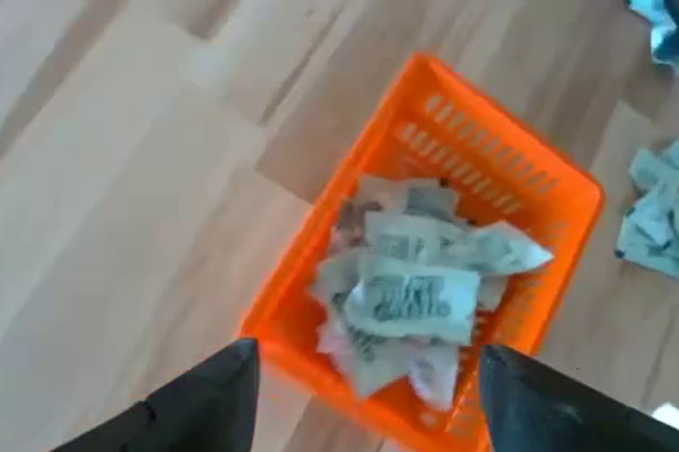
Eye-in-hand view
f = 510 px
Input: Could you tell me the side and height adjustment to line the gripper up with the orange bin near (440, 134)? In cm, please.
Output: right: 4.4 / up: 3.9
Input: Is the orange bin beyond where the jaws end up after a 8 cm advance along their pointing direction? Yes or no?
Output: Yes.
